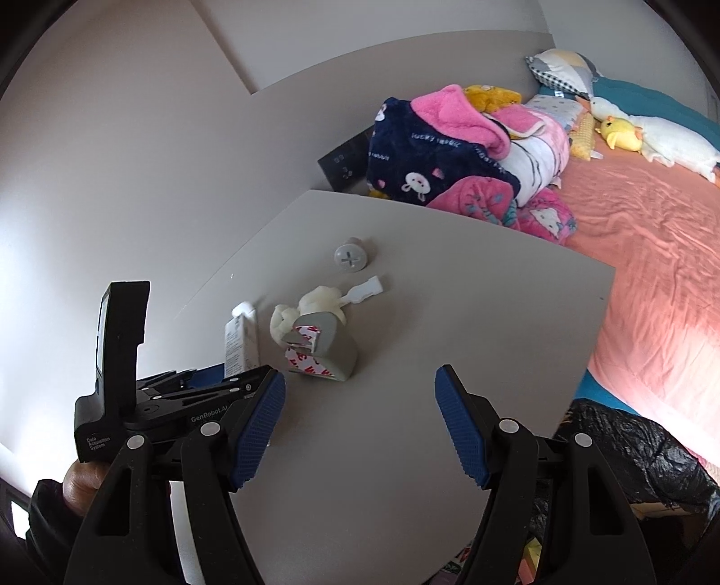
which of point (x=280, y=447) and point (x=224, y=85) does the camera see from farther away point (x=224, y=85)
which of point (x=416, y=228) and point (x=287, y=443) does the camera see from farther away point (x=416, y=228)
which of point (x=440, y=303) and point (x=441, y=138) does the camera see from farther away point (x=441, y=138)
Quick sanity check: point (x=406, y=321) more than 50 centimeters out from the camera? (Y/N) N.
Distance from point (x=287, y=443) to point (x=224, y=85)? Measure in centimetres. 49.9
